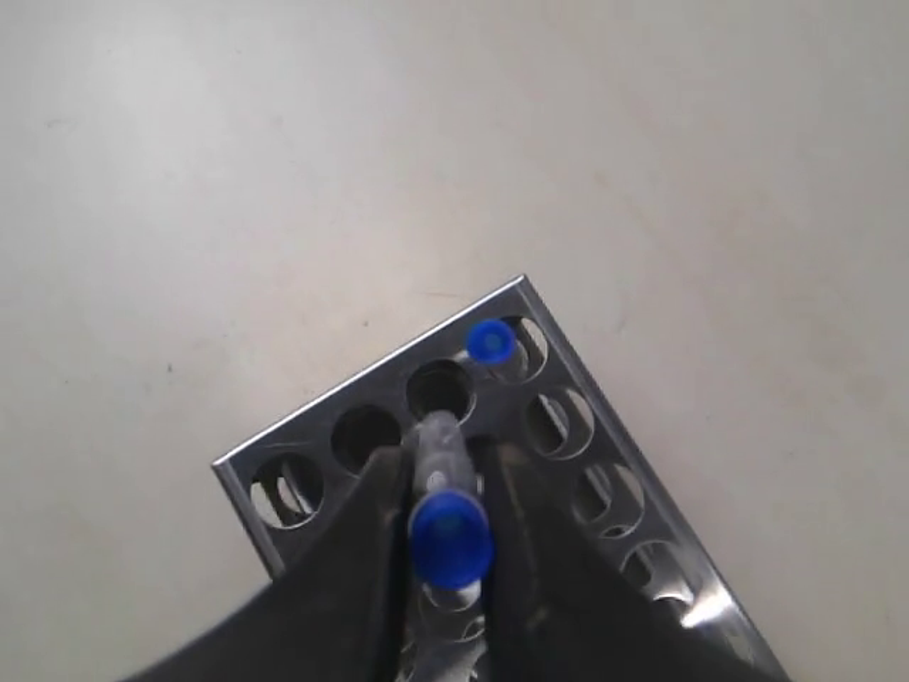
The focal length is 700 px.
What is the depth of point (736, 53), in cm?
32.9
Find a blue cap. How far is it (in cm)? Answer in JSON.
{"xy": [449, 526], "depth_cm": 9.9}
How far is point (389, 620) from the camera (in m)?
0.080
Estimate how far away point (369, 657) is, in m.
0.062
